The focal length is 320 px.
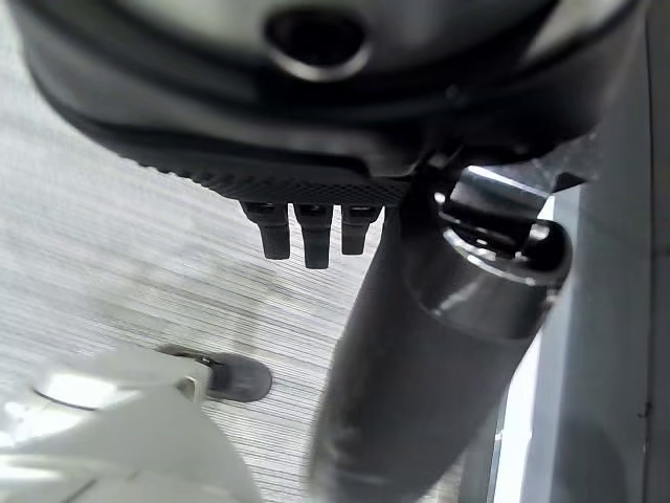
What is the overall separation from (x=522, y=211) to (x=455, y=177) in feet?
0.048

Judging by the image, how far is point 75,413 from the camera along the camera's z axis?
7.71 inches

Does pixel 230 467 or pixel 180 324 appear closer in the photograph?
pixel 230 467

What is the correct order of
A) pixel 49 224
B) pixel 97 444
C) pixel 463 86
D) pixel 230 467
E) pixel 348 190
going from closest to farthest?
1. pixel 463 86
2. pixel 348 190
3. pixel 97 444
4. pixel 230 467
5. pixel 49 224

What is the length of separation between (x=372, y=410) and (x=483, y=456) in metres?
0.579

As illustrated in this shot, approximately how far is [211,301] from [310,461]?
471mm

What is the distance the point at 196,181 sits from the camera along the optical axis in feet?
0.240

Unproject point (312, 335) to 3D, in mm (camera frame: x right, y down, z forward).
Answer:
(-69, 130, 574)

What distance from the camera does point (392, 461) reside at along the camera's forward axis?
8.6 cm

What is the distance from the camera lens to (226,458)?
152mm

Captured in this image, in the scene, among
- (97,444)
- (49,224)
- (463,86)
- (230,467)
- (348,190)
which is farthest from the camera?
(49,224)

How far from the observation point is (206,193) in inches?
21.55

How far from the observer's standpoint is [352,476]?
0.093 m

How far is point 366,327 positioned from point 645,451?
2.642ft

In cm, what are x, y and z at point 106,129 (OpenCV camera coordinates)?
(-4.2, -2.3, 5.5)

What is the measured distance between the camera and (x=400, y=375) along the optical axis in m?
0.075

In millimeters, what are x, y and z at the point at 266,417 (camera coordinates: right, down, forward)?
(-140, 254, 528)

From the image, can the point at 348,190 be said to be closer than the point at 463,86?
No

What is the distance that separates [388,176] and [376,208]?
0.039 meters

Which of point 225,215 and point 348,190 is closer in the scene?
point 348,190

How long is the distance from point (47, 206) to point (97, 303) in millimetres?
160

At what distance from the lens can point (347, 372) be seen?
0.283ft

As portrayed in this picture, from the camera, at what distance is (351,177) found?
6.6 centimetres
